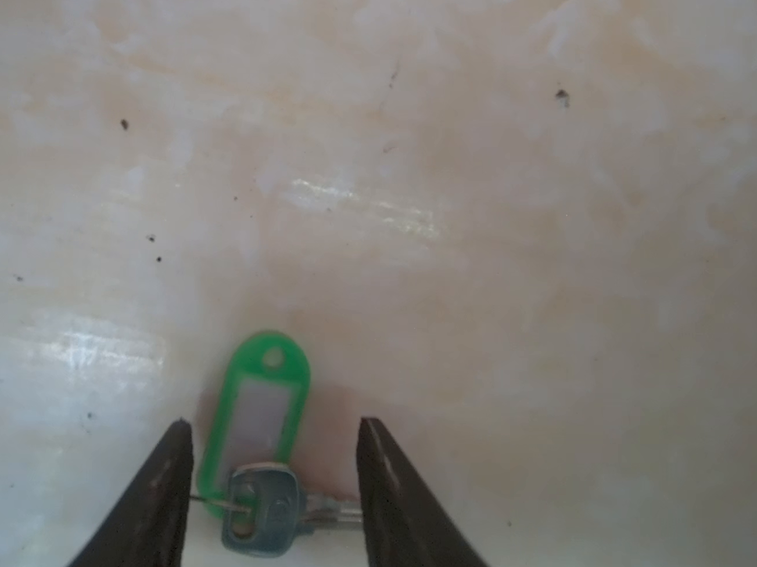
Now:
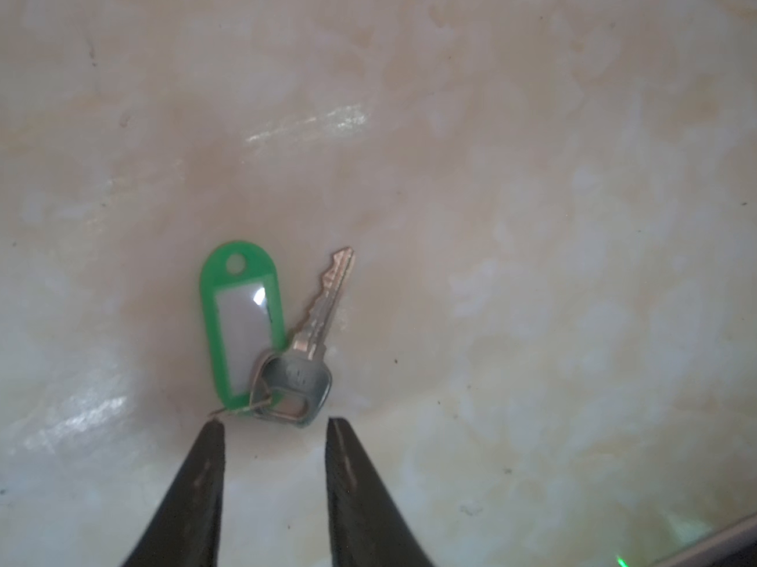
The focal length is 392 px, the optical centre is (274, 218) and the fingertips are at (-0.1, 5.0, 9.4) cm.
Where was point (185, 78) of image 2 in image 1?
[461, 141]
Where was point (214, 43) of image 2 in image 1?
[502, 126]
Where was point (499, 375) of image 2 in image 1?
out of view
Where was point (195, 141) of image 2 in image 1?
[439, 202]
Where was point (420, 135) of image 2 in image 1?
[642, 316]
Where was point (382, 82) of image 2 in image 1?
[633, 247]
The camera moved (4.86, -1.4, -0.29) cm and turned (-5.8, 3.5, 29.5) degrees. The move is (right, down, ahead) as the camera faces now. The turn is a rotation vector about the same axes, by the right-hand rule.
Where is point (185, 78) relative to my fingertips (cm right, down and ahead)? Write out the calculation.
Match in image 1: (461, 141)
Lens distortion: small
With the camera's turn undone = (461, 141) rotated by (5.8, -3.5, -29.5) degrees = (367, 25)
Disparity in x = 367 - 185 = 182 px
Pixels from centre = 367 - 274 = 93 px
Depth = (focal length · move right - pixels from centre · move ahead) / disparity = (392 · 4.86 - 93 · (-0.29)) / 182 = (1905.12 - (-26.97)) / 182 = 1932.09 / 182 = 10.6 cm
Right of the camera ≈ -2.4 cm
Down from the camera ≈ -3.6 cm
From the fingertips = (right, down, depth) - fingertips = (-2.4, -3.6, 10.6) - (-0.1, 5.0, 9.4) = (-2.3, -8.6, 1.2) cm
Between the fingers? no
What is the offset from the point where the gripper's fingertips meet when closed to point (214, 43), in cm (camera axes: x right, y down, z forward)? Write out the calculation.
Match in image 1: (502, 126)
Lens distortion: small
With the camera's turn undone = (502, 126) rotated by (5.8, -3.5, -29.5) degrees = (396, -9)
Disparity in x = 396 - 214 = 182 px
Pixels from centre = 396 - 274 = 122 px
Depth = (focal length · move right - pixels from centre · move ahead) / disparity = (392 · 4.86 - 122 · (-0.29)) / 182 = (1905.12 - (-35.38)) / 182 = 1940.5 / 182 = 10.7 cm
Right of the camera ≈ -1.6 cm
Down from the camera ≈ -4.5 cm
From the fingertips = (right, down, depth) - fingertips = (-1.6, -4.5, 10.7) - (-0.1, 5.0, 9.4) = (-1.5, -9.5, 1.3) cm
Between the fingers? no
